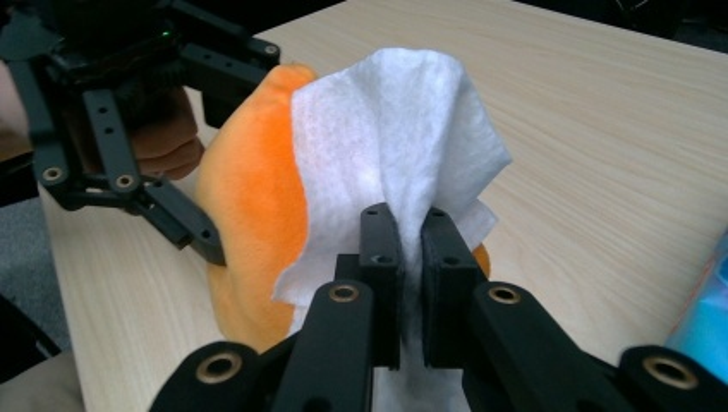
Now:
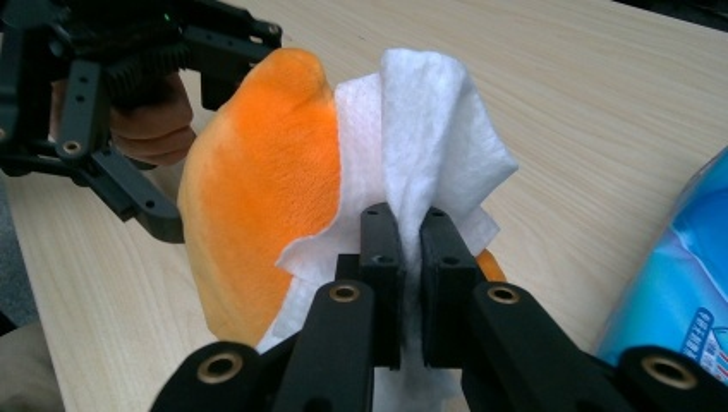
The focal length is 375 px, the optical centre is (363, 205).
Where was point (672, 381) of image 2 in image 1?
on the gripper
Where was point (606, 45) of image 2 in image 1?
[633, 77]
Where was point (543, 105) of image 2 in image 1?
[570, 139]
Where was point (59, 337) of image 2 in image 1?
[91, 373]
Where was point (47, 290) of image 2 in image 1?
[81, 325]
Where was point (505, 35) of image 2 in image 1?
[528, 69]
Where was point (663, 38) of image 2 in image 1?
[693, 69]
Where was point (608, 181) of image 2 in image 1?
[643, 218]
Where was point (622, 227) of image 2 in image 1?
[661, 268]
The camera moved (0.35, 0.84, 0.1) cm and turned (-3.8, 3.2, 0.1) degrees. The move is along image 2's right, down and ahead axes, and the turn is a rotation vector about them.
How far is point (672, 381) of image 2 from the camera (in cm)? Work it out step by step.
Same point in image 1: it moves with the camera, so can't triangulate
Depth by eye ~ 5.0 cm
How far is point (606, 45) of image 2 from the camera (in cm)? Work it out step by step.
Same point in image 1: (633, 77)
Lens distortion: small
Corrected for the turn = (633, 77) rotated by (3.8, -3.2, -0.1) degrees = (608, 54)
Parallax in y = 54 - 45 = 9 px, too small to triangulate
Depth by eye ~ 36.5 cm
